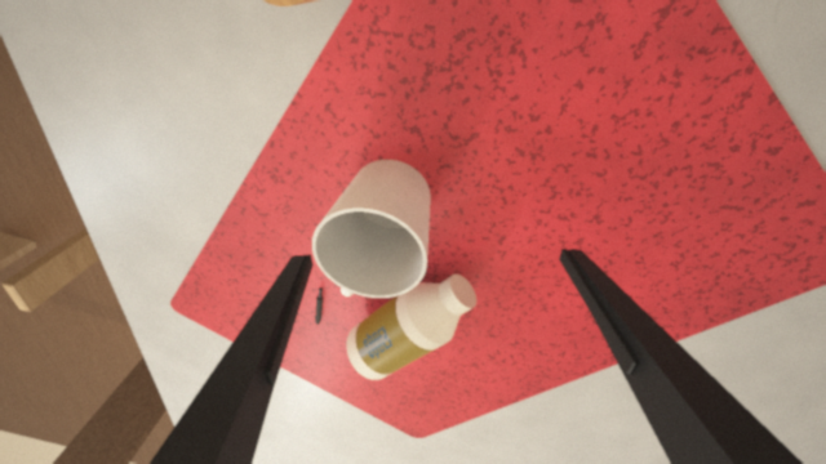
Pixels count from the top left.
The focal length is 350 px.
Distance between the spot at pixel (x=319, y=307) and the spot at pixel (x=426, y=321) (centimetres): 12.9 cm
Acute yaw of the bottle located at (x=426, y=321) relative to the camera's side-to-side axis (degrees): 49°
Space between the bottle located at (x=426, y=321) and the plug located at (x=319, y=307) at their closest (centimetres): 3.8 cm
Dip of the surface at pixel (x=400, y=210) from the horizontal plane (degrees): 87°
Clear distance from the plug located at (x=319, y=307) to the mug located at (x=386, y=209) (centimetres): 7.4 cm
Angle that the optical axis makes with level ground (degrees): 53°
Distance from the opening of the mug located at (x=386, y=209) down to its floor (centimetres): 6.9 cm
